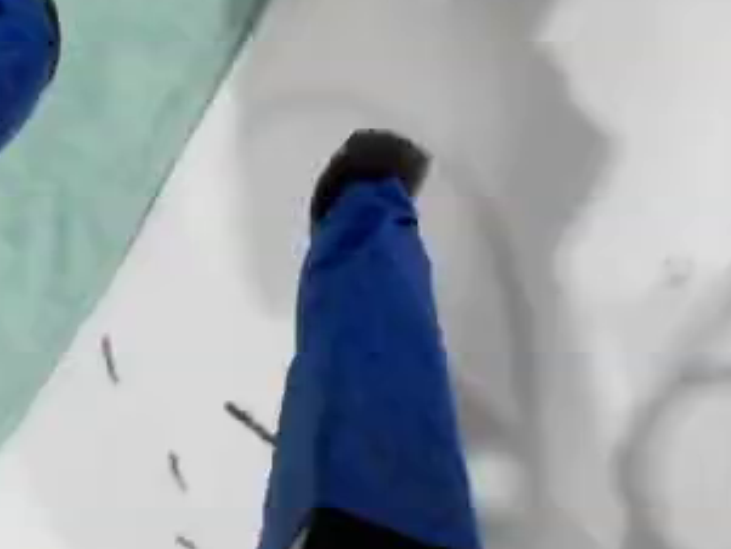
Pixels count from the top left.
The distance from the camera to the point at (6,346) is 34cm.
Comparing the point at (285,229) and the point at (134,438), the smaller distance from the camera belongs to the point at (285,229).
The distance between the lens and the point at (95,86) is 29cm.
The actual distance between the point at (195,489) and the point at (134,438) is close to 2cm.
